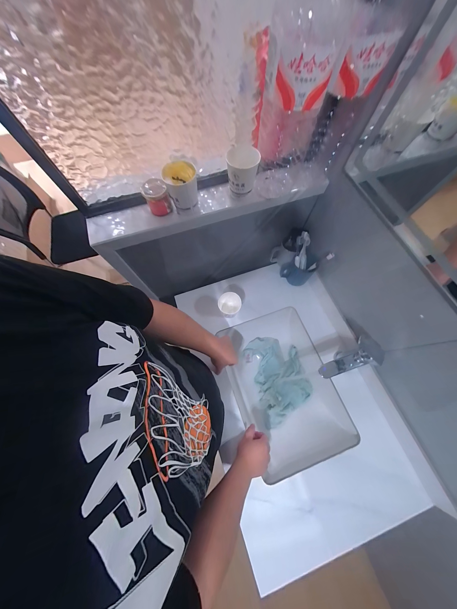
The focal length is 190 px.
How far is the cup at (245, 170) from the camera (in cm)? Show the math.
Edge pixels: (243, 144), (243, 195)
Actual size: about 11.3 cm
Apparent size = 195 - 144 = 51 px
Distance = focal length * actual size / apparent size = 190 * 11.3 / 51 = 42.1 cm
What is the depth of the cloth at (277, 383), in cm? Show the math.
Edge pixels: (252, 340), (284, 420)
Actual size: about 32.3 cm
Apparent size = sqrt((284 - 252)^2 + (420 - 340)^2) = 86 px
Distance = focal length * actual size / apparent size = 190 * 32.3 / 86 = 71.4 cm
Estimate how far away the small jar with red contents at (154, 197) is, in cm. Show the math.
Edge pixels: (148, 179), (166, 215)
Actual size: about 9.2 cm
Apparent size = sqrt((166 - 148)^2 + (215 - 179)^2) = 40 px
Distance = focal length * actual size / apparent size = 190 * 9.2 / 40 = 43.7 cm
